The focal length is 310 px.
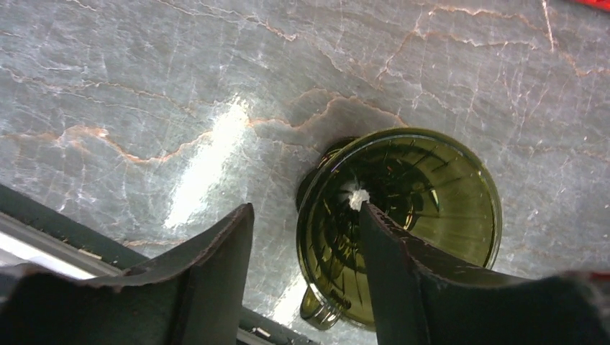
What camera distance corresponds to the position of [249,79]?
0.214 m

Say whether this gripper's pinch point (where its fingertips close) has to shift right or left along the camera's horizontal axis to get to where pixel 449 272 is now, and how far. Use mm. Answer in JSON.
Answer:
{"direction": "right", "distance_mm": 34}

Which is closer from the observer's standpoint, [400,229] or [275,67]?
[400,229]

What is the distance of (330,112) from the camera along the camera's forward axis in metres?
0.223

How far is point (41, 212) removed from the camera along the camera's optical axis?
0.696 feet

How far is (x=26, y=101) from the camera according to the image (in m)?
0.202

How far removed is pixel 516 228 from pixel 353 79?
18.0 centimetres

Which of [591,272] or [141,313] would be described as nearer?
[141,313]

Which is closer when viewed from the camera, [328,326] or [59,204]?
[328,326]

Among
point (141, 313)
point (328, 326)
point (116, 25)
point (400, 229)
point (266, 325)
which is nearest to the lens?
point (141, 313)

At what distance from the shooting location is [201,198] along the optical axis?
0.222 metres

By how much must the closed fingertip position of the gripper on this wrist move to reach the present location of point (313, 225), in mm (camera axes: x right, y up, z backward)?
(4, -8, -7)

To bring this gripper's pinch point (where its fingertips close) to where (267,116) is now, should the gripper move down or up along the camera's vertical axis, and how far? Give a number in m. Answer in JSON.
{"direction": "up", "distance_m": 0.058}

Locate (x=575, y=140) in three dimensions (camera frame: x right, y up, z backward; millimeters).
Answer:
(214, 26, -247)

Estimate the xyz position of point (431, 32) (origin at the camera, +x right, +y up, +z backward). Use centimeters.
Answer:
(8.8, 10.2, -22.3)

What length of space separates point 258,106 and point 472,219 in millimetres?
152

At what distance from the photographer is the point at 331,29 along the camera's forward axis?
21.6 centimetres

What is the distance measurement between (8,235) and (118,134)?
0.335 feet

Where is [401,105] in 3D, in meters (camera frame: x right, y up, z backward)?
(0.067, 0.050, -0.228)

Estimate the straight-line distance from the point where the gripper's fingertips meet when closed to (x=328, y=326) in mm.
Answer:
69

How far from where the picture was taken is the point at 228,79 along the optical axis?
213 mm

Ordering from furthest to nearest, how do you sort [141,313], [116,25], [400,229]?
[116,25]
[400,229]
[141,313]

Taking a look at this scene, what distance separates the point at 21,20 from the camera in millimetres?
195

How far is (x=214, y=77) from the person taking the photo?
8.33 inches

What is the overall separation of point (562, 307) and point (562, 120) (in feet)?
0.902

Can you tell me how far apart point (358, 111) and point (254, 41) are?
0.087 meters

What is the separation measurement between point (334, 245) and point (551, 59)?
8.66 inches
